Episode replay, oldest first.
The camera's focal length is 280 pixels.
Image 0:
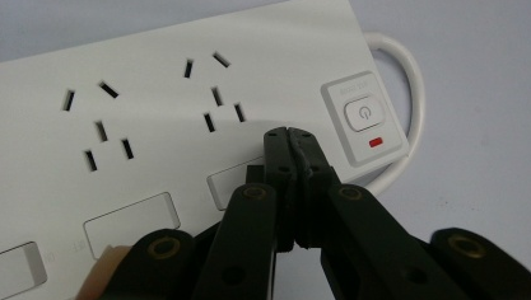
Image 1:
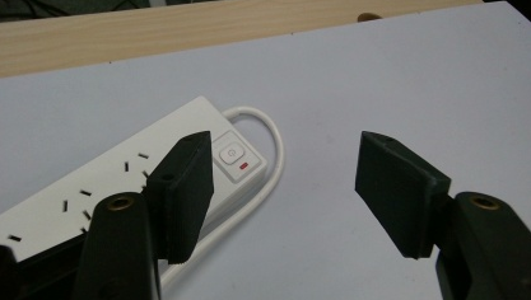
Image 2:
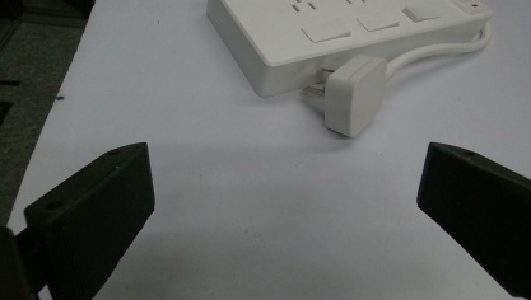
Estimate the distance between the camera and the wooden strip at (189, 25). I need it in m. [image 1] 0.333
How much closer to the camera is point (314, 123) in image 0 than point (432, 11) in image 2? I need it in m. 0.086
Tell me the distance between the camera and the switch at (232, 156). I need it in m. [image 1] 0.212
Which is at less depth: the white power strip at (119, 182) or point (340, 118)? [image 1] white power strip at (119, 182)
